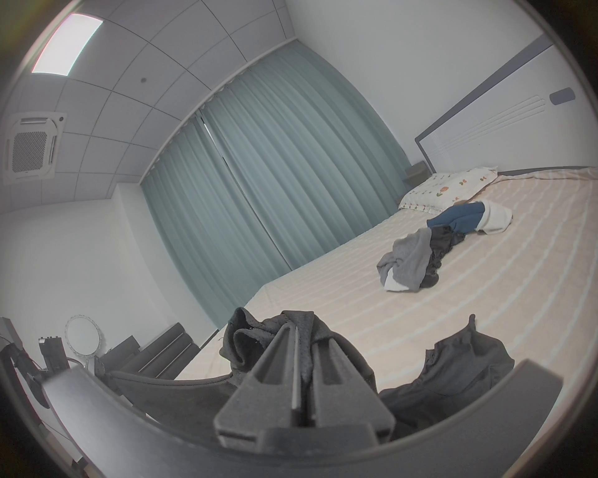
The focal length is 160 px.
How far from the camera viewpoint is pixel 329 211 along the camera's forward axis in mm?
1606

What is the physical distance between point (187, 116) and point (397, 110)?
2542mm

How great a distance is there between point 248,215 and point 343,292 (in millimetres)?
1447

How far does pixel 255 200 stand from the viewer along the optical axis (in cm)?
171.8

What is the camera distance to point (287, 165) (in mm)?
1590

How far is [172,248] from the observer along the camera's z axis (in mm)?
2104

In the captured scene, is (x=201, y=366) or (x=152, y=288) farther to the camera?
(x=152, y=288)

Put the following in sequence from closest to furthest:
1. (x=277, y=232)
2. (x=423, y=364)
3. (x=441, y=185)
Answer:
(x=423, y=364), (x=441, y=185), (x=277, y=232)

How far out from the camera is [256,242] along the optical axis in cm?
180.4

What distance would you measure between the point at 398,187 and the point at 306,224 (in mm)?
1058

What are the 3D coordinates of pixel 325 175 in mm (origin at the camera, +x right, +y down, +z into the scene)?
(278, -639, 1548)

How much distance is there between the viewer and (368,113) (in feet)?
4.414

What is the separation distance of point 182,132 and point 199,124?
1.083 feet

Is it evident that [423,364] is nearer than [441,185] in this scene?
Yes

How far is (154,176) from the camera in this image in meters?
1.962

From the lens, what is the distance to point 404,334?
0.290m

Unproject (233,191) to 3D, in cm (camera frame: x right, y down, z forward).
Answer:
(-75.1, -55.0, 174.4)

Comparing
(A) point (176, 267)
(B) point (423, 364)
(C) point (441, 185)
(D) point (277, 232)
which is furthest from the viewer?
(A) point (176, 267)

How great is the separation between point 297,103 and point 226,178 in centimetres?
116.8

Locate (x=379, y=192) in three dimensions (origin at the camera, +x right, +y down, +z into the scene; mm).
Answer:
(820, -474, 1486)

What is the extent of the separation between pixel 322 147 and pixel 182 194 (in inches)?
75.09

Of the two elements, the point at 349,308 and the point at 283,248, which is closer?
the point at 349,308

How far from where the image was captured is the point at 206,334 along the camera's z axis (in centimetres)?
204.3
